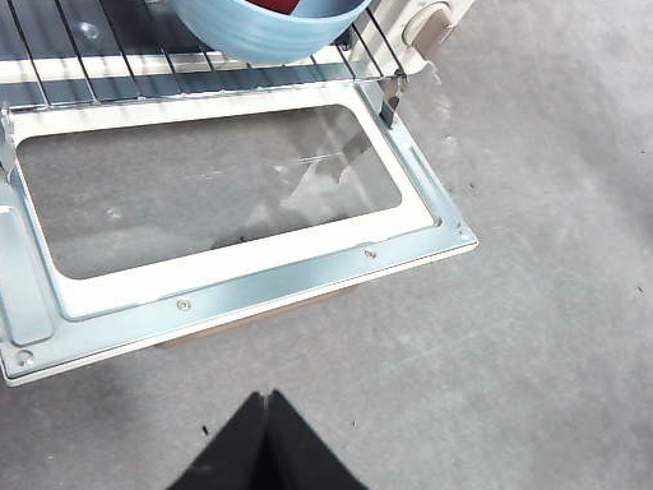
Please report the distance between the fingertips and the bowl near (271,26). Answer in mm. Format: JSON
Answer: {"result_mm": 226}
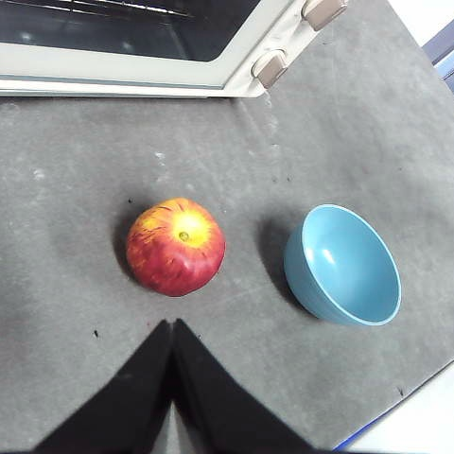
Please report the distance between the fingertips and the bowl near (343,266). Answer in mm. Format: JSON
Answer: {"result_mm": 386}
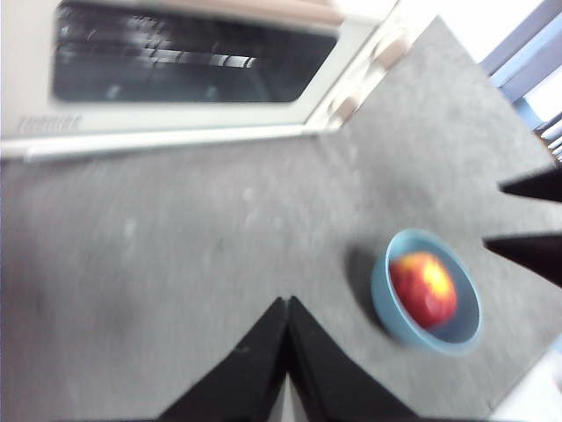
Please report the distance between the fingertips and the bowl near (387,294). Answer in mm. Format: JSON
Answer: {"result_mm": 276}
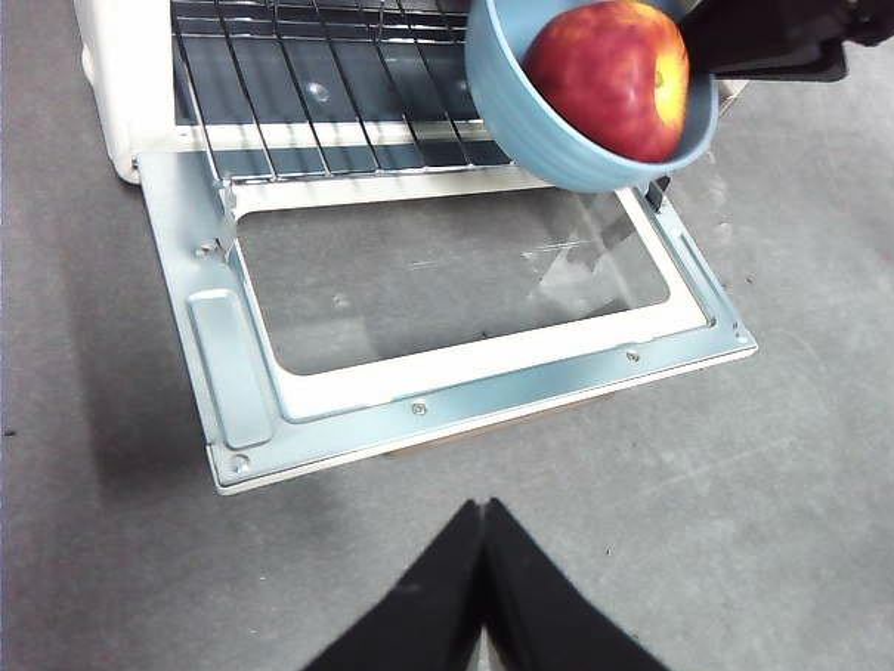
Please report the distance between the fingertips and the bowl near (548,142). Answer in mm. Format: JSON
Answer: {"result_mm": 206}
